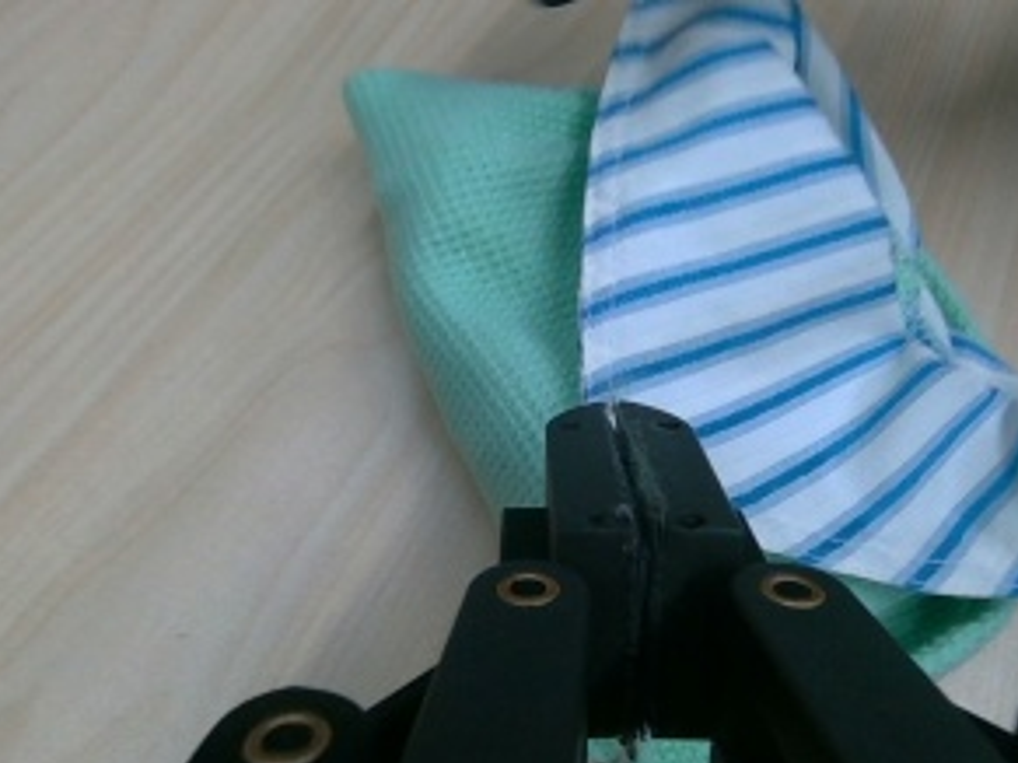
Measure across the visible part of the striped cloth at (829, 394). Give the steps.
Real size ≈ 13.6 cm
Edges: (608, 83), (971, 593)
Size in the image = sqrt((971 - 608)^2 + (593 - 83)^2) = 626 px
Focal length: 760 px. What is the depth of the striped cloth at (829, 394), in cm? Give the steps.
Depth = focal length * real size / size in the image = 760 * 13.6 / 626 = 16.5 cm
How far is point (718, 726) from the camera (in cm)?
7.7
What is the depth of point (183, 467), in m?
0.16
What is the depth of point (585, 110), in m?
0.18
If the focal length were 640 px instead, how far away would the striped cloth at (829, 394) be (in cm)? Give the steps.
Depth = focal length * real size / size in the image = 640 * 13.6 / 626 = 13.9 cm
